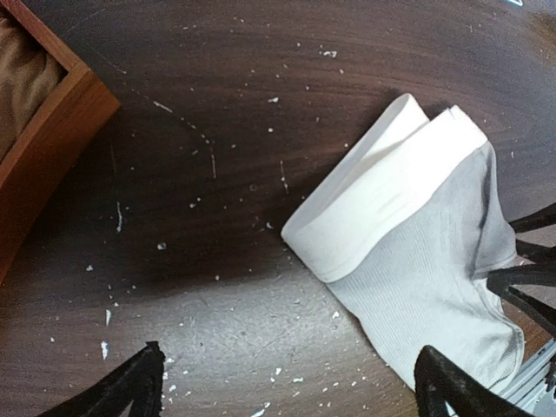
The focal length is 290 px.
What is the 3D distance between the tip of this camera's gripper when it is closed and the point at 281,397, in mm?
98

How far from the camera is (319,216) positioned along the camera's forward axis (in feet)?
0.478

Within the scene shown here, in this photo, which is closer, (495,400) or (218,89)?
(495,400)

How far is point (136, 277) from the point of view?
14.1cm

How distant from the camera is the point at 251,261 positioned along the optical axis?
6.18 inches

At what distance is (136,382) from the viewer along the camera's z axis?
74 mm

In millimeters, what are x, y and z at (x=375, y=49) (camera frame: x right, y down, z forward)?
(61, -113, 170)

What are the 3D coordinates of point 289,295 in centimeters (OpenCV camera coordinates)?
(0.2, 4.5, 16.3)

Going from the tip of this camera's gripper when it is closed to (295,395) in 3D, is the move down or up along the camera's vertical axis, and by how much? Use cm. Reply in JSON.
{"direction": "down", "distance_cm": 6.6}

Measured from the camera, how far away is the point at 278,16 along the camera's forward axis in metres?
0.153

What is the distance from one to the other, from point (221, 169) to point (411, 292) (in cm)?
14.1

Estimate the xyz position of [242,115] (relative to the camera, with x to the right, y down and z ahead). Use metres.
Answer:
(-0.024, -0.055, 0.152)

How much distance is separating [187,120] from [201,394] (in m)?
0.162

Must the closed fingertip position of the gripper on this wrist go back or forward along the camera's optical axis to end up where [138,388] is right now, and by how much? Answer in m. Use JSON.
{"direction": "back", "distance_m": 0.019}

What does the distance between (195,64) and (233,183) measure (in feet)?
0.235

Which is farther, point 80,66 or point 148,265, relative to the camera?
point 148,265

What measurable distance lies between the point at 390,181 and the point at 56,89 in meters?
0.167

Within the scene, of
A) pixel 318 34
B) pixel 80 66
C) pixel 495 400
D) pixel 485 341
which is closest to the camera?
pixel 495 400

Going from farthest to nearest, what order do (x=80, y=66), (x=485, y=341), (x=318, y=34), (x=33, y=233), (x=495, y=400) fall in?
(x=485, y=341)
(x=318, y=34)
(x=33, y=233)
(x=80, y=66)
(x=495, y=400)

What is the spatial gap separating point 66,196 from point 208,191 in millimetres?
82

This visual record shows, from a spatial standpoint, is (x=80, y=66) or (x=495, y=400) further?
(x=80, y=66)

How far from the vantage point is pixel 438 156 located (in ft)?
0.542

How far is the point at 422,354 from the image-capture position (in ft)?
0.292

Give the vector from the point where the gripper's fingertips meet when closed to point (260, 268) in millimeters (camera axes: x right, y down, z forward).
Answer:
(-15, -24, 65)

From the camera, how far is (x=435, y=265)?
0.589ft

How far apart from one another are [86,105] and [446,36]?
26.0cm

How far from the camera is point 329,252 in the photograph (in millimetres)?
148
